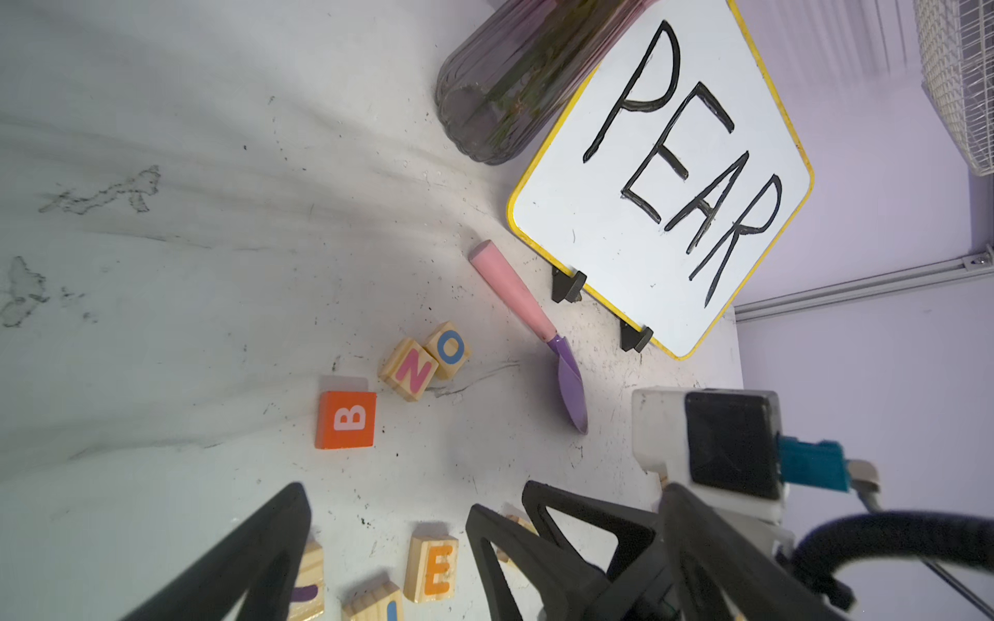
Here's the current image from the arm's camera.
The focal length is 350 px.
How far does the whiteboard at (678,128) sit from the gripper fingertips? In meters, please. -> 0.393 meters, roughly.
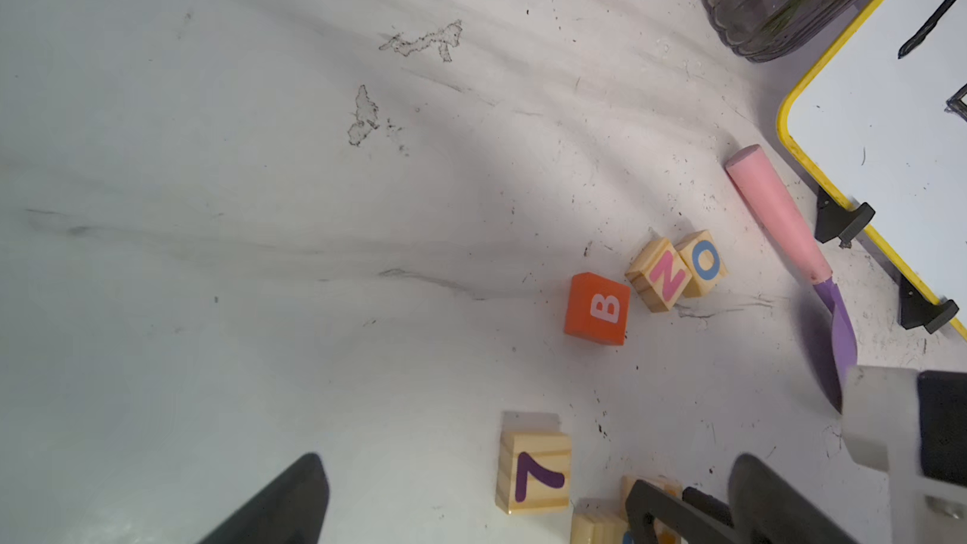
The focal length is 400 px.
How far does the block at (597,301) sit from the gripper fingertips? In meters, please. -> 0.119 meters, roughly.
